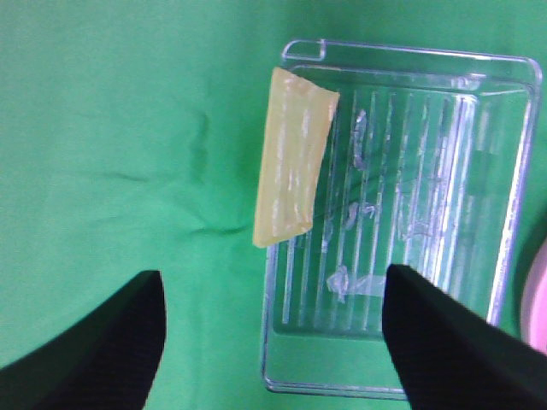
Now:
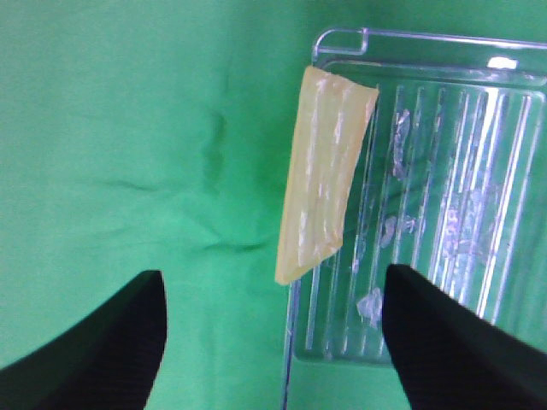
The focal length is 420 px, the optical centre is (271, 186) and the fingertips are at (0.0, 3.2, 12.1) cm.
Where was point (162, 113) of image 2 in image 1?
[154, 112]
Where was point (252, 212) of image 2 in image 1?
[234, 200]
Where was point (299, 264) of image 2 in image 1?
[273, 234]
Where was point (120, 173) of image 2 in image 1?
[115, 166]
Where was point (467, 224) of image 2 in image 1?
[419, 208]
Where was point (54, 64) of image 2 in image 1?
[56, 68]
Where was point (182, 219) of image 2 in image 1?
[172, 207]
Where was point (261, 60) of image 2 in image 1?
[240, 67]
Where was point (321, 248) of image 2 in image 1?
[293, 226]
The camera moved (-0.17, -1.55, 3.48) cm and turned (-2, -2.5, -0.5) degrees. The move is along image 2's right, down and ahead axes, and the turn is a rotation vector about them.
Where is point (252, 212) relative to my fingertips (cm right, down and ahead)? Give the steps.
Same point in image 1: (234, 200)
Lens distortion: small
Without the rotation = (234, 200) rotated by (2, 2.5, 0.5) degrees = (252, 185)
Shift in y = 185 - 212 = -27 px
Pixels from centre = 185 - 186 = -1 px
Depth = (focal length * move down - pixels from centre * move ahead) / shift = (420 * (-1.55) - (-1) * 3.48) / (-27) = (-651 - (-3.48)) / (-27) = -647.52 / (-27) = 24.0 cm
Right of the camera = (x - centre x) * depth / focal length = (252 - 271) * 24.0 / 420 = -1.1 cm
Down from the camera = (y - centre y) * depth / focal length = (212 - 186) * 24.0 / 420 = 1.5 cm
From the fingertips = (right, down, depth) - fingertips = (-1.1, 1.5, 24.0) - (0.0, 3.2, 12.1) = (-1.1, -1.7, 11.9) cm
Between the fingers? no
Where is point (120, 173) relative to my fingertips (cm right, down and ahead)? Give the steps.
Same point in image 1: (115, 166)
Lens distortion: small
Without the rotation = (115, 166) rotated by (2, 2.5, 0.5) degrees = (135, 150)
Shift in y = 150 - 173 = -23 px
Pixels from centre = 150 - 186 = -36 px
Depth = (focal length * move down - pixels from centre * move ahead) / shift = (420 * (-1.55) - (-36) * 3.48) / (-23) = (-651 - (-125.28)) / (-23) = -525.72 / (-23) = 22.9 cm
Right of the camera = (x - centre x) * depth / focal length = (120 - 271) * 22.9 / 420 = -8.2 cm
Down from the camera = (y - centre y) * depth / focal length = (173 - 186) * 22.9 / 420 = -0.7 cm
From the fingertips = (right, down, depth) - fingertips = (-8.2, -0.7, 22.9) - (0.0, 3.2, 12.1) = (-8.2, -3.9, 10.8) cm
Between the fingers? no
